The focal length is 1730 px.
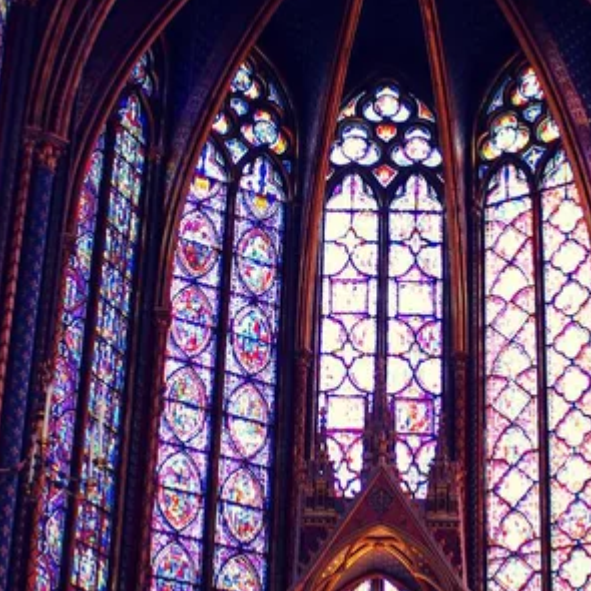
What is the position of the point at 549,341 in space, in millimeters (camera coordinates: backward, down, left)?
(-21754, 582, -3215)

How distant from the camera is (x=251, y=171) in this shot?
913 inches

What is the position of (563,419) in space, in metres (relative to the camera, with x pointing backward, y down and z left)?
(-21.11, 1.53, -3.30)

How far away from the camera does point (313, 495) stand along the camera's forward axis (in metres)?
18.7

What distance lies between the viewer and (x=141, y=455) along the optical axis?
66.4ft

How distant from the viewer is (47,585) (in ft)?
60.3

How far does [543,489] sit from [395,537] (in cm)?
313

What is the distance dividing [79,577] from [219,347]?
395 cm

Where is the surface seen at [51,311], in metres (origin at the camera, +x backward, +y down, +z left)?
(-18.26, 0.17, 2.54)

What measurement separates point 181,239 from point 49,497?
15.6ft

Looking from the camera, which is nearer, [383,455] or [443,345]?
[383,455]

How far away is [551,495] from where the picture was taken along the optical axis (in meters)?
20.7

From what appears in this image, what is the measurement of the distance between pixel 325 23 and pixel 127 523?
295 inches

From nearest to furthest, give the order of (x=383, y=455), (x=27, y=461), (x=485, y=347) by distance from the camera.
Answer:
1. (x=27, y=461)
2. (x=383, y=455)
3. (x=485, y=347)

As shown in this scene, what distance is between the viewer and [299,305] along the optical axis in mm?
22200

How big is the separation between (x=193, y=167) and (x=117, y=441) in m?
3.81

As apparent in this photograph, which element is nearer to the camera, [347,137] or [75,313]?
[75,313]

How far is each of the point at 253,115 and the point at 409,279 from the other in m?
3.11

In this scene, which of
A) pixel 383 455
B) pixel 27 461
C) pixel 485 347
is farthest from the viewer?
pixel 485 347

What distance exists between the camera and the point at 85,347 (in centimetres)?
1994

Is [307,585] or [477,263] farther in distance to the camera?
[477,263]

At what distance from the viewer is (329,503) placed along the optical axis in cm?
1865

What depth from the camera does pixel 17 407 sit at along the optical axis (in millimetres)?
16861
